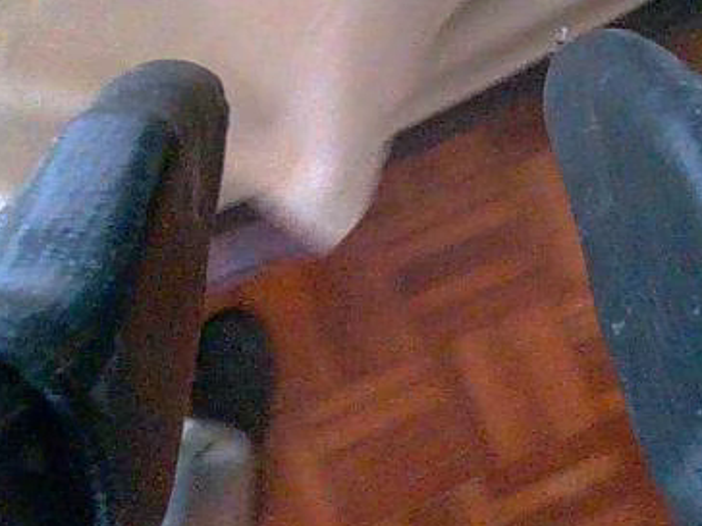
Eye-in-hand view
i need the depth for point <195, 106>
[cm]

8.2 cm

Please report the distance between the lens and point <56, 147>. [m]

0.071 m

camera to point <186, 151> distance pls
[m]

0.075 m

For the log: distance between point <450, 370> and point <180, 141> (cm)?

71.1 cm

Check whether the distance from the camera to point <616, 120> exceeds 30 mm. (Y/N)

Y

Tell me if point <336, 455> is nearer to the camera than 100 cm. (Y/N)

Y

